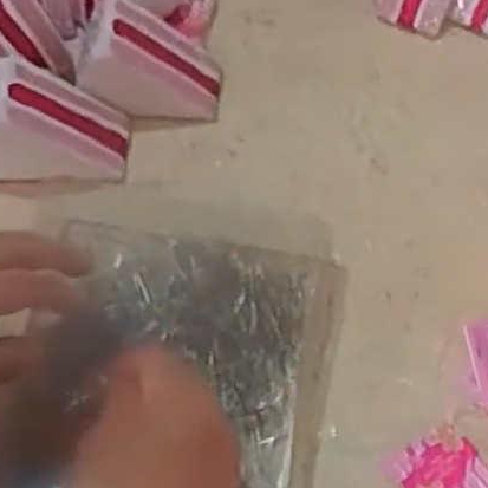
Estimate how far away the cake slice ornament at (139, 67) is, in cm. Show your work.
Endpoints: (83, 34), (218, 114)
True span ~ 10.1 cm
Span in pixels = sqrt((218 - 83)**2 + (114 - 34)**2) = 157 px
Focal length ~ 930 px
Depth = focal length * true span / span in pixels = 930 * 10.1 / 157 = 59.8 cm
